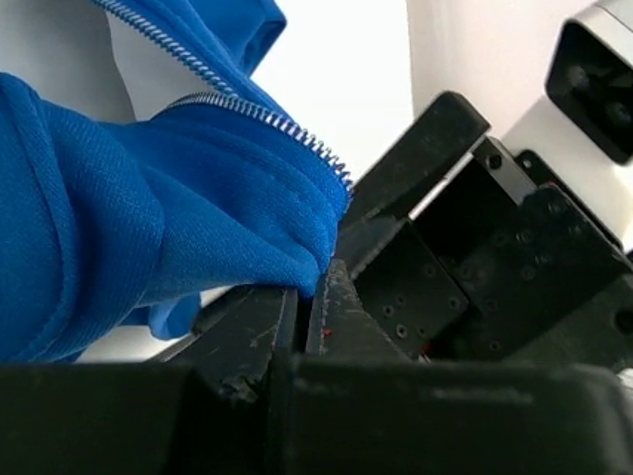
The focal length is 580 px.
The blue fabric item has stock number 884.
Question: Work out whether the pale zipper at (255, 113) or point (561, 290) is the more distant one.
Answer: point (561, 290)

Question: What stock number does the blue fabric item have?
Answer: The blue fabric item has stock number 884.

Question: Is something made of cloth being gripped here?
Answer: Yes, it is.

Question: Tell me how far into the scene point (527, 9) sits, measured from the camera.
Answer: 27.1 inches

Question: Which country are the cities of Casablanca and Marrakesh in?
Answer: Morocco

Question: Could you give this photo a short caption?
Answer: Robot gripper holding zippered blue fabric

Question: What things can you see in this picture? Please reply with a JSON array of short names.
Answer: ["blue fabric", "zipper teeth", "black gripper fingers", "black mechanical part with screws", "white surface"]

